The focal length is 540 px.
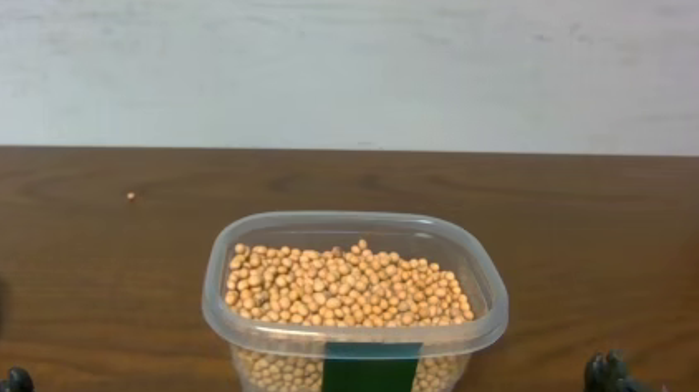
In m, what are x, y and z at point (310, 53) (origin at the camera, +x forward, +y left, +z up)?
(0.574, 0.043, 0.148)

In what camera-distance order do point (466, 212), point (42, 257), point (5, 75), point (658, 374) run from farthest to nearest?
point (5, 75) > point (466, 212) > point (42, 257) > point (658, 374)

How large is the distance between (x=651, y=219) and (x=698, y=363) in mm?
200

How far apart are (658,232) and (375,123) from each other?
0.295 m

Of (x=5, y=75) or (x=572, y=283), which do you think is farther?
(x=5, y=75)

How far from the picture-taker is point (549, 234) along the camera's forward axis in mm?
488

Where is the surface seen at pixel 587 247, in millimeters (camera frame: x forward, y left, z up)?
(472, -200, -45)

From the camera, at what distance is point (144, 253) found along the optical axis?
1.359ft

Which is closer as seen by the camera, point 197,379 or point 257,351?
point 257,351

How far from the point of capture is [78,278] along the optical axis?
0.379m

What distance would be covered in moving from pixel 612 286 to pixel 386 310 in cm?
22.6

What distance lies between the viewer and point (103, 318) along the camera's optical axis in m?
0.343

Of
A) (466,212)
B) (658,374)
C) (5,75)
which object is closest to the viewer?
(658,374)

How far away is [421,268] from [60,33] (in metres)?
0.450

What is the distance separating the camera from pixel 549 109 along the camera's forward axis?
2.076 feet

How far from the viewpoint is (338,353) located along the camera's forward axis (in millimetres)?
245

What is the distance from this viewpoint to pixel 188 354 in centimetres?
32.1

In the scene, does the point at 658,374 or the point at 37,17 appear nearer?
the point at 658,374

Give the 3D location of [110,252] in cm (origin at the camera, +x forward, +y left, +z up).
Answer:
(41.3, 19.2, -4.5)

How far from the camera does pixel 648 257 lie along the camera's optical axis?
46.6cm

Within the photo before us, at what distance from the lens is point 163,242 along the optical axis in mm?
431

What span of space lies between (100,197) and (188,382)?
0.846 feet

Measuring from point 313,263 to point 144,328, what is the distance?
4.91 inches
